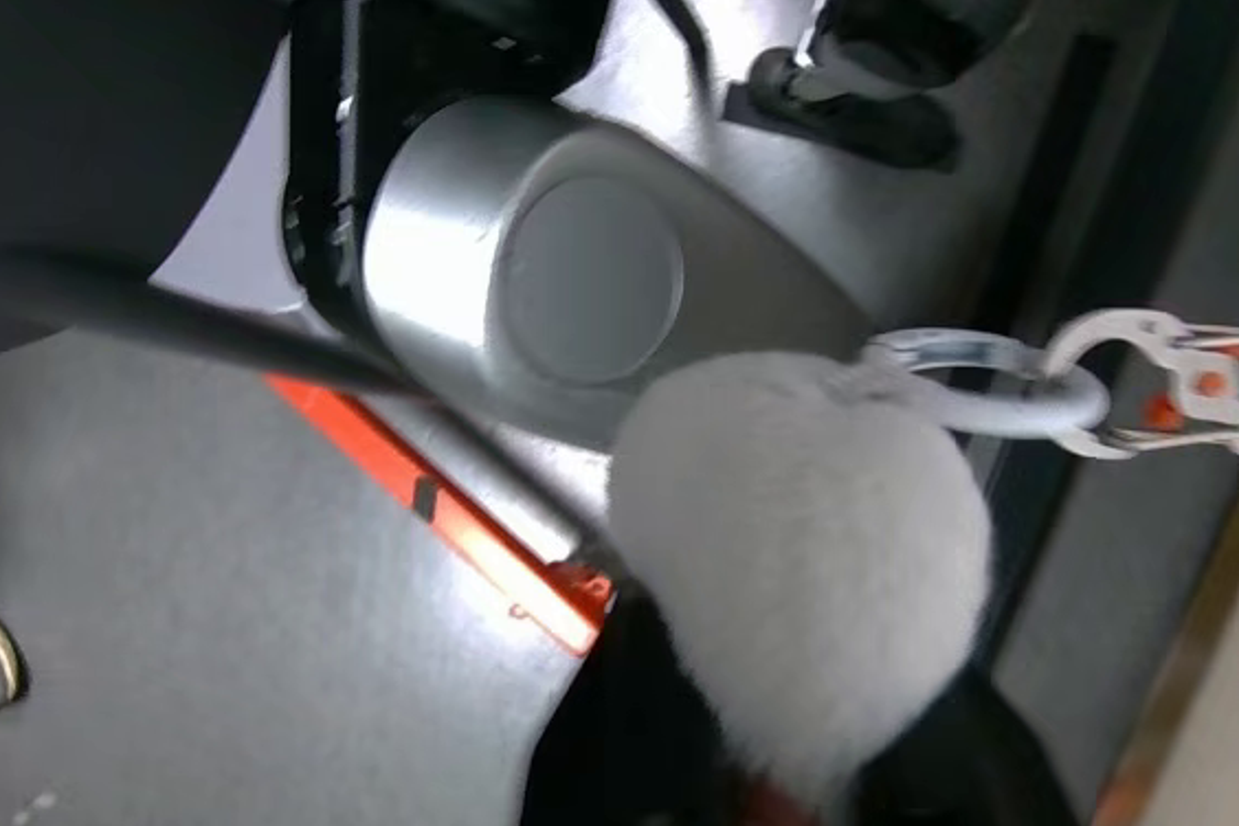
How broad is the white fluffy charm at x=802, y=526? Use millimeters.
35 millimeters
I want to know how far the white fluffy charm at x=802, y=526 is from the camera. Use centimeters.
6.3 centimeters
